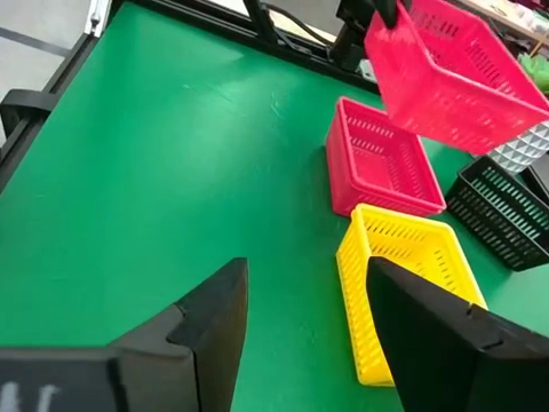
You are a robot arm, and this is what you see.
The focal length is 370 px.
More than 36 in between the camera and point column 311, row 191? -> No.
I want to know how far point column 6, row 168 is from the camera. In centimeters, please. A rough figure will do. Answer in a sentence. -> The estimated depth of point column 6, row 168 from the camera is 30 cm.
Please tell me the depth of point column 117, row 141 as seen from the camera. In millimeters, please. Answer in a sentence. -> The depth of point column 117, row 141 is 352 mm.
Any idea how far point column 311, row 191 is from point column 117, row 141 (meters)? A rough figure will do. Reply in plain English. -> Straight-line distance, point column 311, row 191 to point column 117, row 141: 0.20 m.
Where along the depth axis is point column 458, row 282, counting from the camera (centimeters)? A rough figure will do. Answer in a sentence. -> From where the picture was taken, point column 458, row 282 is about 33 cm away.
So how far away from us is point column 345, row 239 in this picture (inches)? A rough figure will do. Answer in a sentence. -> Seen from the camera, point column 345, row 239 lies at a depth of 14 in.
